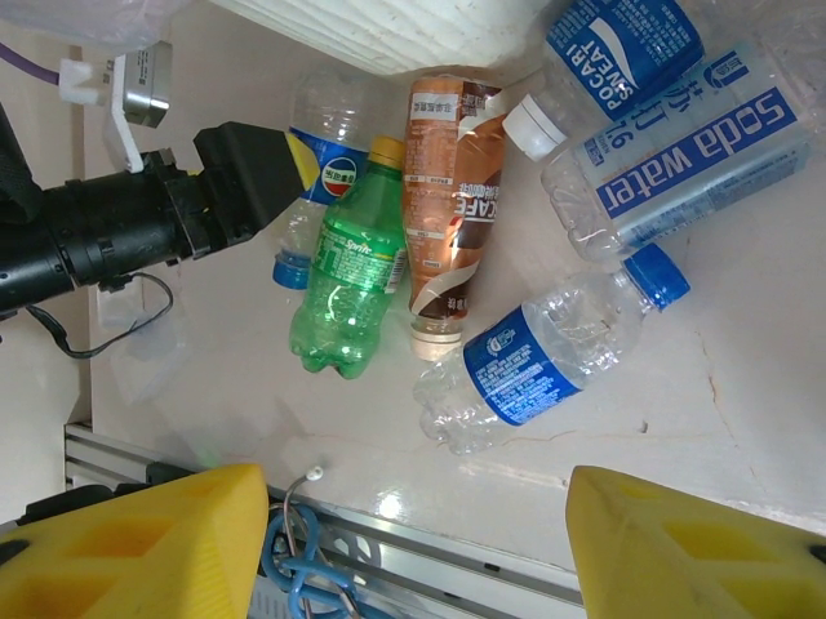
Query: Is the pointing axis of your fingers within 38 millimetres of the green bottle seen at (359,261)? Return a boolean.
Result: false
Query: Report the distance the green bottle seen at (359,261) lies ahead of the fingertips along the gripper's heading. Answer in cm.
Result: 22.5 centimetres more.
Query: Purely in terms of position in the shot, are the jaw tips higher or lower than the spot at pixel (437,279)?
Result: The jaw tips are lower in the shot.
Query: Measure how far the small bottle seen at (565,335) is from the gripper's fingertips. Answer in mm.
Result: Around 172 millimetres, I'd say.
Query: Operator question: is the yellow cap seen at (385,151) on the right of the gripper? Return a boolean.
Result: false
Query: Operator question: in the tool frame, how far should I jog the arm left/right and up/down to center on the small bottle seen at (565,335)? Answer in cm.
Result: In the tool frame, pointing the fingers straight at the small bottle seen at (565,335) calls for a shift of 7.3 centimetres to the right and 5.0 centimetres down.
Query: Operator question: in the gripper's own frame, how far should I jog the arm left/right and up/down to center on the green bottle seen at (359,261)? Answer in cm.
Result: Shift 3.5 centimetres to the left and 4.2 centimetres down.
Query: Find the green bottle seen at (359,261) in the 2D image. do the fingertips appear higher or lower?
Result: The fingertips are lower in the 2D image.
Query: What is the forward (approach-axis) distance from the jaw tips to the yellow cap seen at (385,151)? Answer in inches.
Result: About 10.2 inches along the axis.
